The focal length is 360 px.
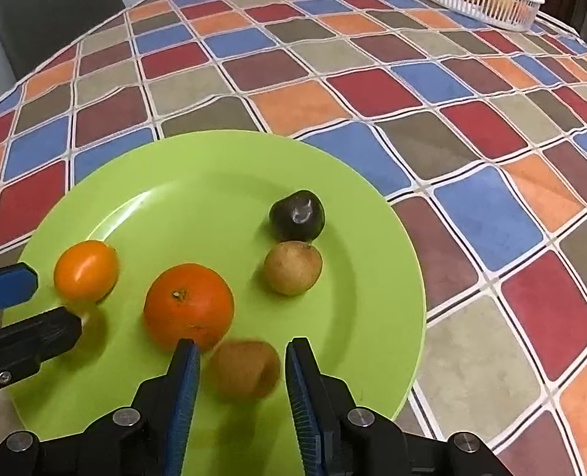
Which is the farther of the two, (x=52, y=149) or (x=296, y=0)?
(x=296, y=0)

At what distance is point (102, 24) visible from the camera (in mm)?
442

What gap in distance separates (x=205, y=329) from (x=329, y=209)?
95 mm

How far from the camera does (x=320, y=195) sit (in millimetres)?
204

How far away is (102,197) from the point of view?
20.0 cm

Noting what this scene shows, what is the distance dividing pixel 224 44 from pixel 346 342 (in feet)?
1.123

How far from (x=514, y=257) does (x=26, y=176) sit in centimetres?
36.7

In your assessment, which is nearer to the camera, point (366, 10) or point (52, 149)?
point (52, 149)

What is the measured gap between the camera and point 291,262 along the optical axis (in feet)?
0.537

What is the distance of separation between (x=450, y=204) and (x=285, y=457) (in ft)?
0.591

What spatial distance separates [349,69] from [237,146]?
0.170 m

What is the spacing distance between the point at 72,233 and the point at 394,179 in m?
0.205

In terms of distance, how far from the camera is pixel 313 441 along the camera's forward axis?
0.255 feet

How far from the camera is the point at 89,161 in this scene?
0.803ft

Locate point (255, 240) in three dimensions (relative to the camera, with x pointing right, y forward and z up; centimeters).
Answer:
(-2.1, 19.6, -0.2)

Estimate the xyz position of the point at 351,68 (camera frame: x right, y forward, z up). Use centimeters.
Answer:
(6.0, 32.2, 16.3)

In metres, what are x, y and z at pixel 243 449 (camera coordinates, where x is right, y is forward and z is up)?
(-0.018, 0.129, -0.086)

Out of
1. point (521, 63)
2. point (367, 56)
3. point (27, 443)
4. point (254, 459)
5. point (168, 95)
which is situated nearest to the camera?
point (27, 443)

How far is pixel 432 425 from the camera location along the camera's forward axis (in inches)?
5.74

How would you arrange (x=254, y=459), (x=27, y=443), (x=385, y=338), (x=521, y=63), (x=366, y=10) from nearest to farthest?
(x=27, y=443)
(x=254, y=459)
(x=385, y=338)
(x=521, y=63)
(x=366, y=10)

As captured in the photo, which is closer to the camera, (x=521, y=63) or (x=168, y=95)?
(x=168, y=95)

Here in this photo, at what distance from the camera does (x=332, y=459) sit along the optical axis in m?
0.071

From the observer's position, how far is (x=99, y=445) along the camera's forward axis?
0.196 feet
